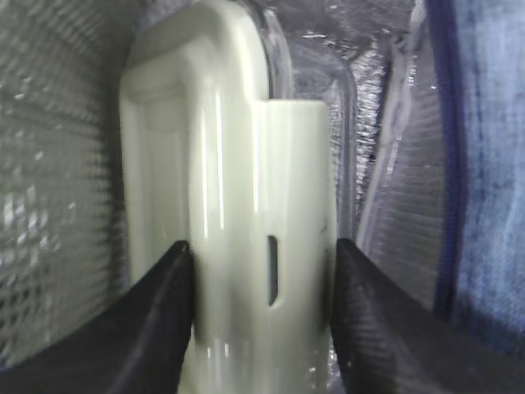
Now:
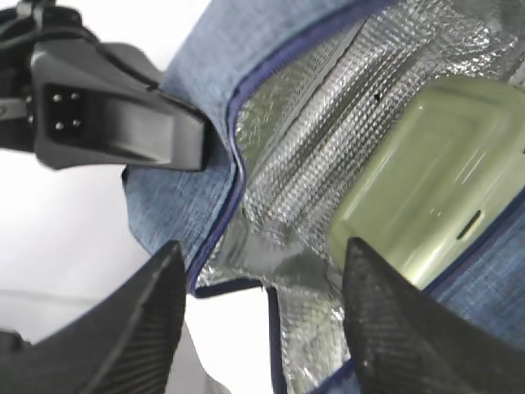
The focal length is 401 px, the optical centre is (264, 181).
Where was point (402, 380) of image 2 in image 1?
on the gripper
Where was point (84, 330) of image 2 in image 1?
on the gripper
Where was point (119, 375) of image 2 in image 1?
on the gripper
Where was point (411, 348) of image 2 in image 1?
on the gripper
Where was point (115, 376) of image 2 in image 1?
on the gripper
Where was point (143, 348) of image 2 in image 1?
on the gripper
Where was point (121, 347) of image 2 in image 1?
on the gripper
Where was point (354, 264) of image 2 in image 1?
on the gripper
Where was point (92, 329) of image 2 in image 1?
on the gripper
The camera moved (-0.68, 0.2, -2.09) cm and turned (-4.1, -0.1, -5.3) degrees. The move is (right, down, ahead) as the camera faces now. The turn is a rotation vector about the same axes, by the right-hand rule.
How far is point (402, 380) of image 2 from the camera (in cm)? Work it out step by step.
Same point in image 1: it moves with the camera, so can't triangulate
Depth ≈ 7.4 cm
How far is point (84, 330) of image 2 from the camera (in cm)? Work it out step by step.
Same point in image 1: it moves with the camera, so can't triangulate
Depth ≈ 7.4 cm
